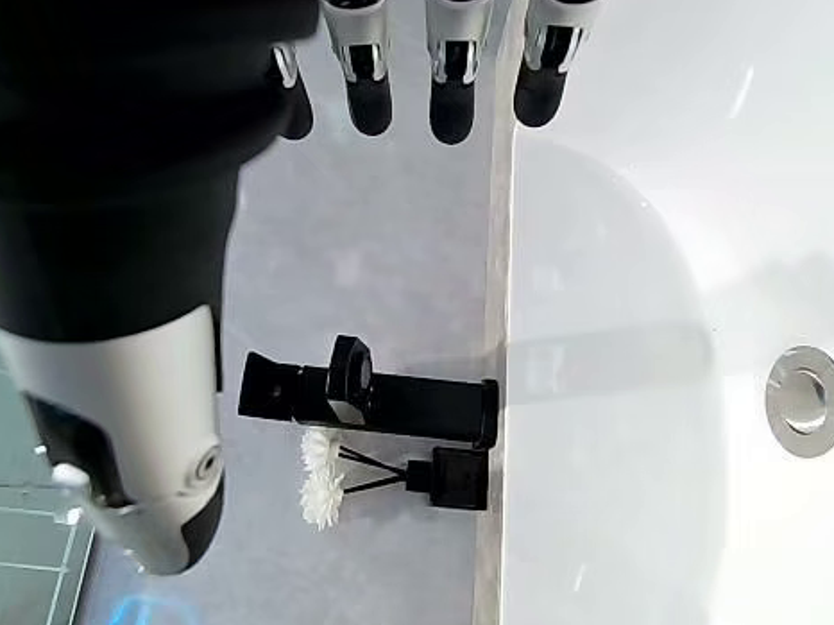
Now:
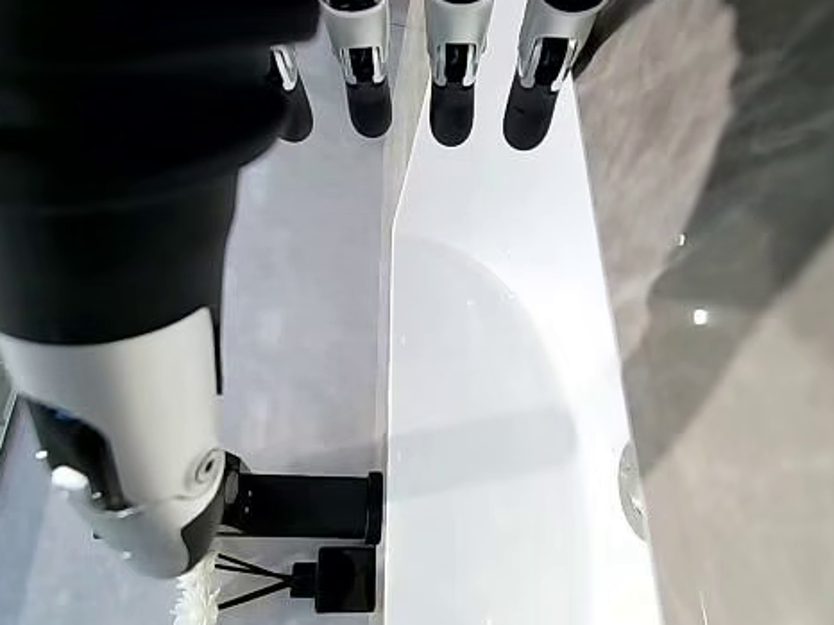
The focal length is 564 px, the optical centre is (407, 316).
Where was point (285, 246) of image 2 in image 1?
[397, 156]
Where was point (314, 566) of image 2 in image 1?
[428, 464]
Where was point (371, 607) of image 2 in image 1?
[483, 506]
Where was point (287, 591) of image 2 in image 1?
[402, 485]
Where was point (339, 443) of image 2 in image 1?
[449, 353]
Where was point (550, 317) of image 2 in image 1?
[691, 227]
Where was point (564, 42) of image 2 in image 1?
on the gripper
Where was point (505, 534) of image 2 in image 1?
[630, 444]
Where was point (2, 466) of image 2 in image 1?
hidden
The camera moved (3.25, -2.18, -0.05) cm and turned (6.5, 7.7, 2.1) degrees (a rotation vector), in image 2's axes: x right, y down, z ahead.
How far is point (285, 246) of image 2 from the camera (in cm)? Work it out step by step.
Match in image 1: (397, 156)
Lens distortion: small
With the camera's turn undone = (397, 156) rotated by (-6.5, -7.7, -2.1) degrees = (317, 224)
Disparity in x = 317 - 285 = 32 px
Pixels from centre = 317 - 407 = -90 px
Depth = (focal length × move right - pixels from centre × move ahead) / disparity = (564 × 3.25 - (-90) × (-0.05)) / 32 = (1833 - 4.5) / 32 = 1828.5 / 32 = 57.1 cm
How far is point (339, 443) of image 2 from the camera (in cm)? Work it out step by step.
Match in image 1: (449, 353)
Lens distortion: small
With the camera's turn undone = (449, 353) rotated by (-6.5, -7.7, -2.1) degrees = (376, 418)
Disparity in x = 376 - 339 = 37 px
Pixels from centre = 376 - 407 = -31 px
Depth = (focal length × move right - pixels from centre × move ahead) / disparity = (564 × 3.25 - (-31) × (-0.05)) / 37 = (1833 - 1.55) / 37 = 1831.45 / 37 = 49.5 cm
